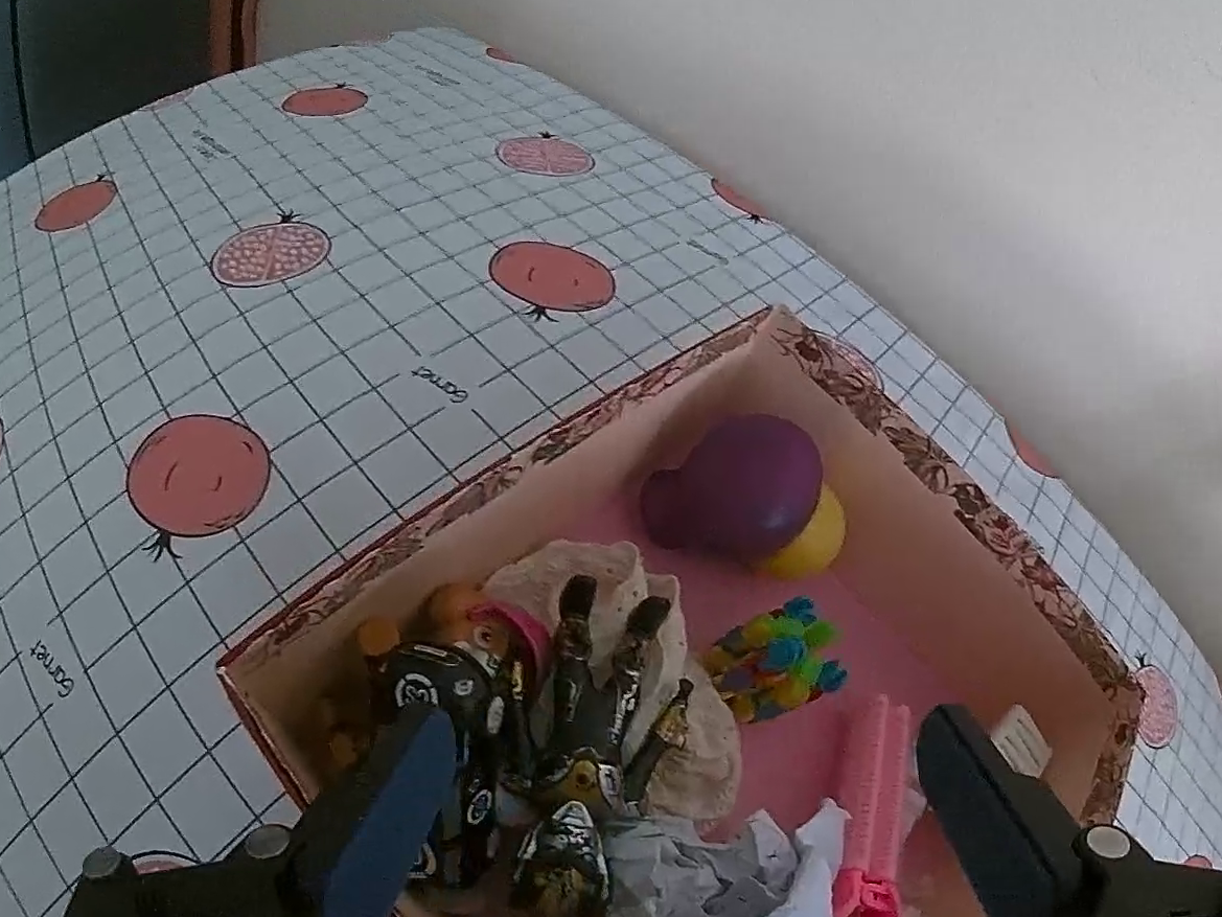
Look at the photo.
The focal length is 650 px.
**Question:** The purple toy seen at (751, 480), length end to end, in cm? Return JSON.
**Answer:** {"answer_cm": 7.0}

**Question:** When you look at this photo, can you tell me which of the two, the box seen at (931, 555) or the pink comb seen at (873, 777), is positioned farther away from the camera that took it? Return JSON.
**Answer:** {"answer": "box"}

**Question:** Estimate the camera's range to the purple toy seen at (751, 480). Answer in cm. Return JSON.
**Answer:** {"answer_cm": 22.5}

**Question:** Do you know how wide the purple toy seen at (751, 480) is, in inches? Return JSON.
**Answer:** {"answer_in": 1.9}

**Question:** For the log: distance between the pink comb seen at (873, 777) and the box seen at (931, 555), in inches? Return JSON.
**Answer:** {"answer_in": 3.6}

